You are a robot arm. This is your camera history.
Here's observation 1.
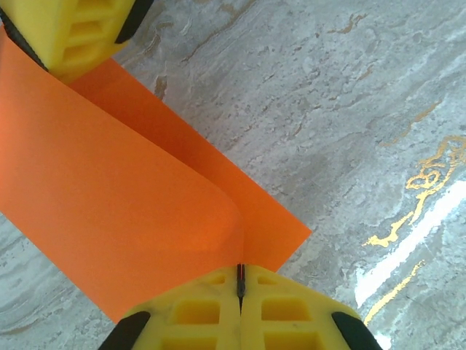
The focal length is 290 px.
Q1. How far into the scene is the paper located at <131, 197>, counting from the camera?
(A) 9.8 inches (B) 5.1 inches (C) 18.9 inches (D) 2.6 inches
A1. (B) 5.1 inches

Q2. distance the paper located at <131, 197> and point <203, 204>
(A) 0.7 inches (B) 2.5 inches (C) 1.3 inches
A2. (C) 1.3 inches

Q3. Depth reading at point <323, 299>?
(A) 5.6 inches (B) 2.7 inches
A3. (B) 2.7 inches

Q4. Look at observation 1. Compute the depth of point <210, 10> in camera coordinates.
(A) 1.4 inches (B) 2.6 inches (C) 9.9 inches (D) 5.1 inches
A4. (D) 5.1 inches

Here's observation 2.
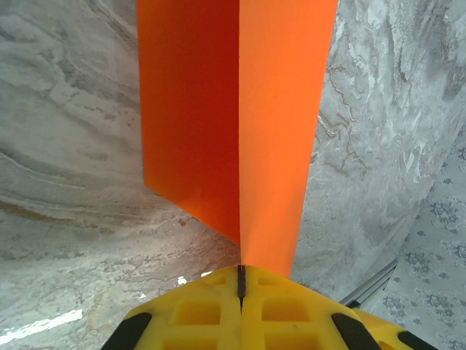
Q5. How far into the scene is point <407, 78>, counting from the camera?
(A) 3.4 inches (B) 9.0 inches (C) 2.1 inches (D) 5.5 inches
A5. (B) 9.0 inches

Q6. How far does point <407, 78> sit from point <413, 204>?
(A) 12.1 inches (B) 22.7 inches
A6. (A) 12.1 inches

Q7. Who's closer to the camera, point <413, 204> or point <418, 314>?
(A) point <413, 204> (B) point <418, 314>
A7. (A) point <413, 204>

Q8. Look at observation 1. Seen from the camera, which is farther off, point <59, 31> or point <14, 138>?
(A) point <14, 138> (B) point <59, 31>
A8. (A) point <14, 138>

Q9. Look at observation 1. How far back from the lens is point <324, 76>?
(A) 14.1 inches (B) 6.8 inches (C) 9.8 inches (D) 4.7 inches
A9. (D) 4.7 inches

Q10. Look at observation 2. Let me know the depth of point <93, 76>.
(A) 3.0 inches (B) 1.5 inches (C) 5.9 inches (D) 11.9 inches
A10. (A) 3.0 inches

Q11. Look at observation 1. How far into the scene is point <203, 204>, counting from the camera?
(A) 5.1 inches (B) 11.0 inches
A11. (A) 5.1 inches

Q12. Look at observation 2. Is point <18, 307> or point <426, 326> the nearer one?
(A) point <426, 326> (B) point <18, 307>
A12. (B) point <18, 307>

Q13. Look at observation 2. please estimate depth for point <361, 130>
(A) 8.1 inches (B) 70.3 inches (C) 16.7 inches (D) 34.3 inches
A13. (A) 8.1 inches

